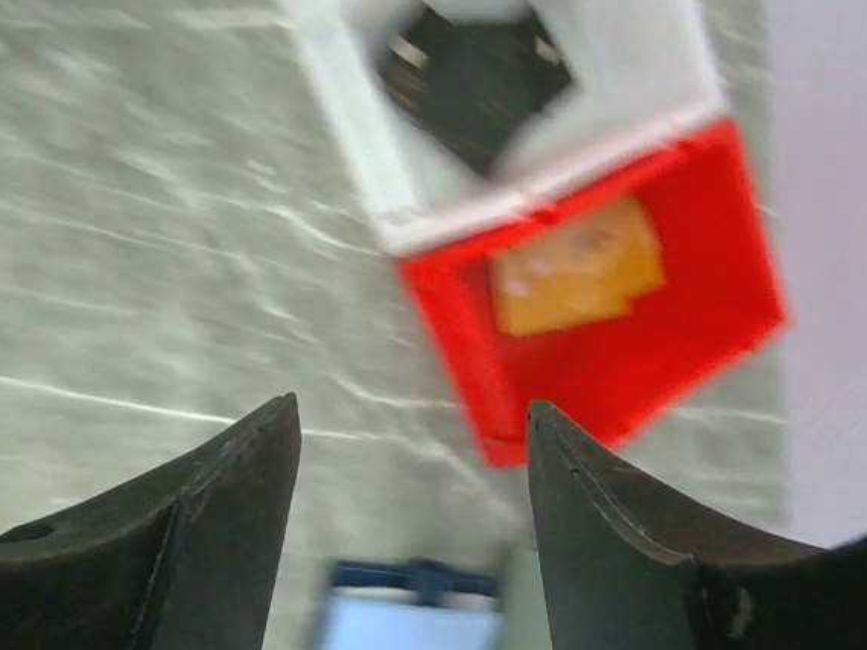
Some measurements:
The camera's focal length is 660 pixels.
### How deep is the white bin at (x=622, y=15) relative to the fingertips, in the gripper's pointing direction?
I'd say 27.5cm.

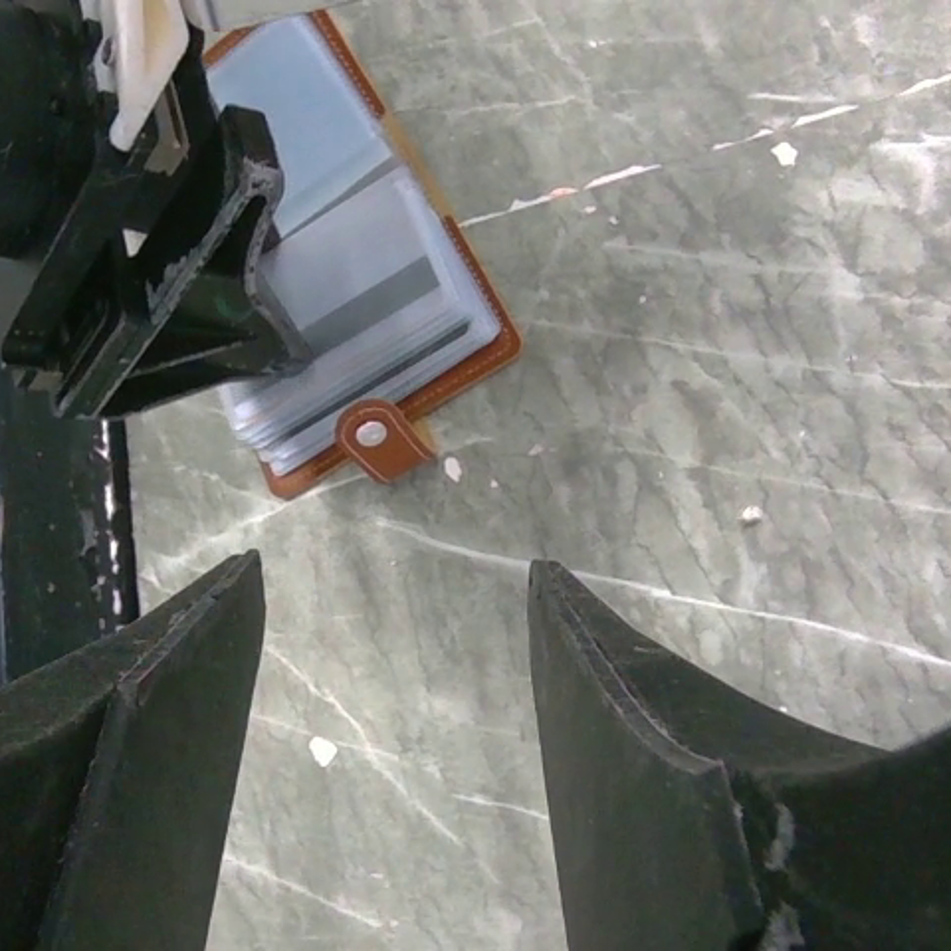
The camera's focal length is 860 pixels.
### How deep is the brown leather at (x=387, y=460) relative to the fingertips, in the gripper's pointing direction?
I'd say 9.7cm.

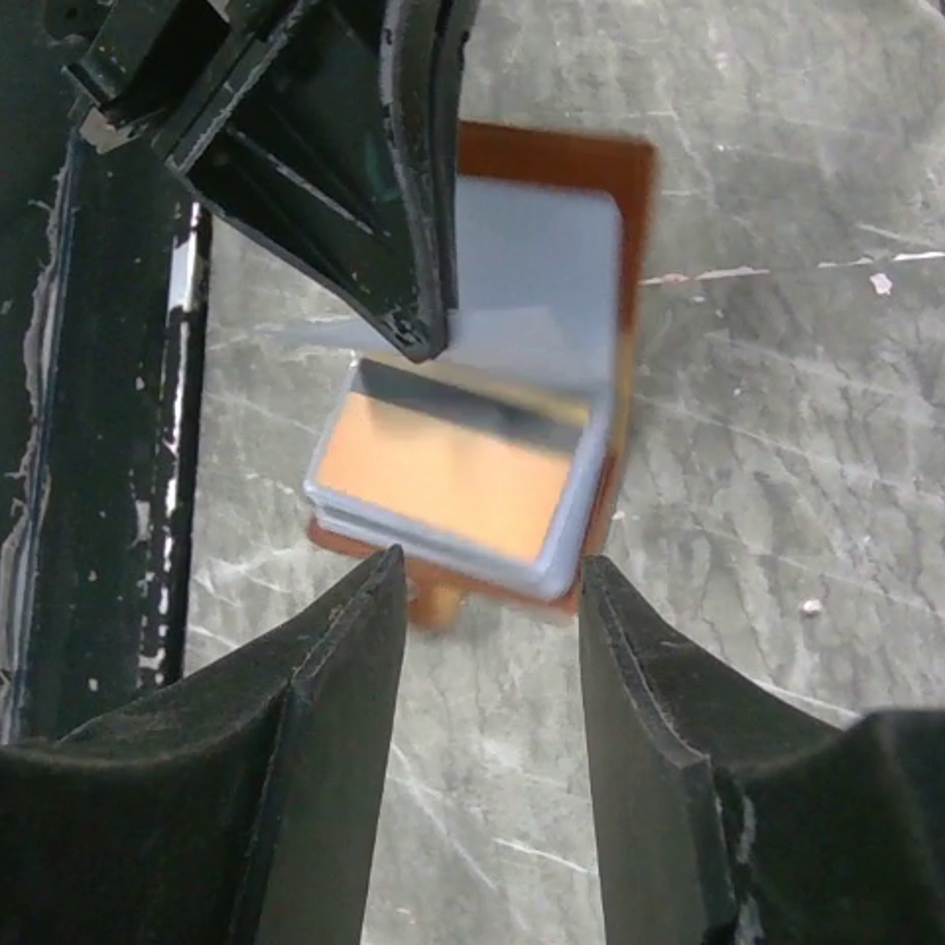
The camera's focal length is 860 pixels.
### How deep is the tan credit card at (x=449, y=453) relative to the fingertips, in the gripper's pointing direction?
I'd say 10.6cm.

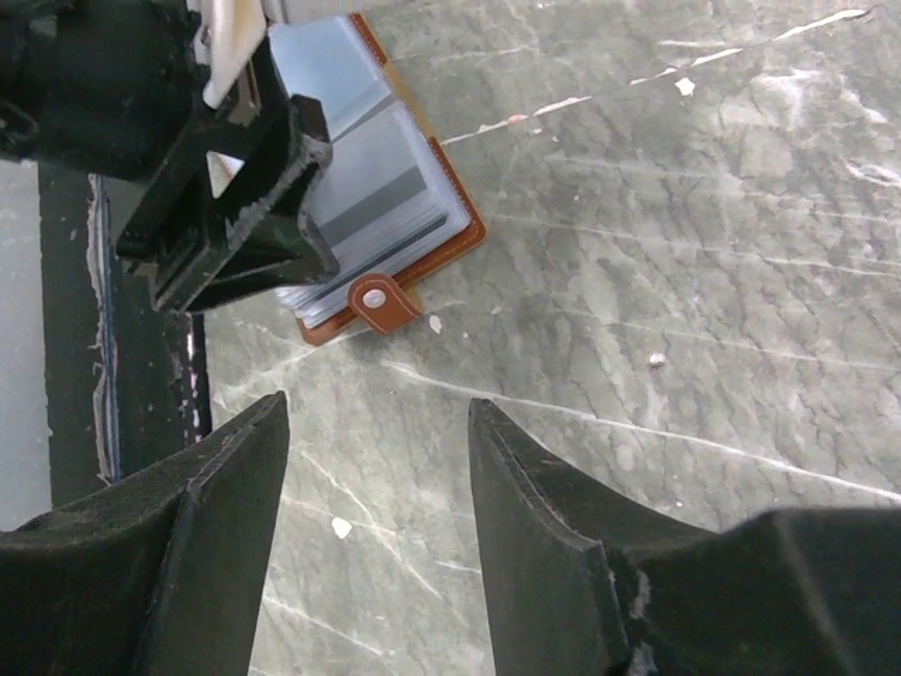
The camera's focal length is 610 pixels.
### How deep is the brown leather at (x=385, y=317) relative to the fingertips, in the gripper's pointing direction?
I'd say 9.5cm.

